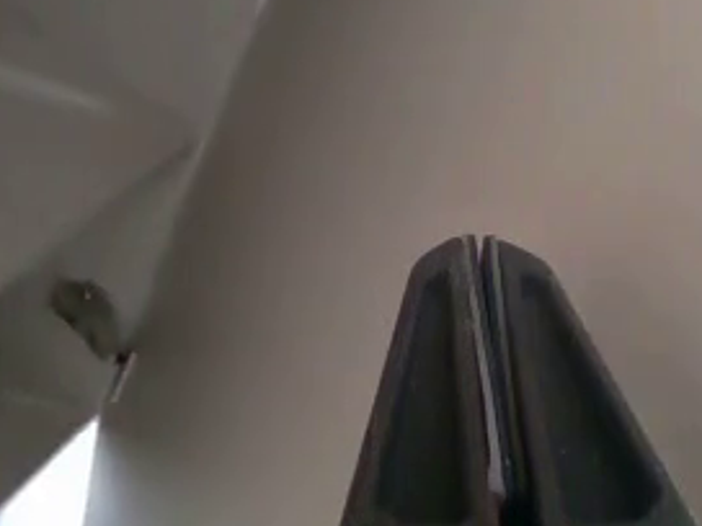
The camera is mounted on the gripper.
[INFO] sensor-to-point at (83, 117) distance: 440 millimetres.
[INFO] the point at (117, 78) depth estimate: 451 millimetres.
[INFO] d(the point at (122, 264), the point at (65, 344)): 85 millimetres.
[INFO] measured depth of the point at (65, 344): 556 millimetres.
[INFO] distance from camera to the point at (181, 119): 449 millimetres.
